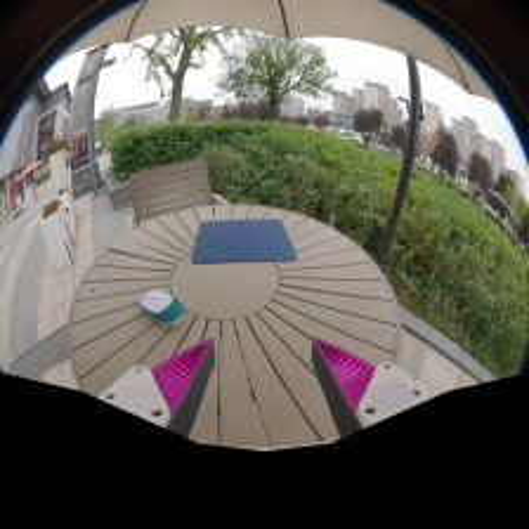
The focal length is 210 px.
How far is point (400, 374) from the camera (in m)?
0.080
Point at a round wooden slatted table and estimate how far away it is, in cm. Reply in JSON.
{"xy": [284, 308], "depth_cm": 37.6}
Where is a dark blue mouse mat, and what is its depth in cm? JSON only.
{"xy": [244, 242], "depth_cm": 53.7}
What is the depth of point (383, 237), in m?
0.855
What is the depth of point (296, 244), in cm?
55.2
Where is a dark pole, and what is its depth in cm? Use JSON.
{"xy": [405, 178], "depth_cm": 63.4}
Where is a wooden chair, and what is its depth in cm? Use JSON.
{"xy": [171, 185], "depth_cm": 99.5}
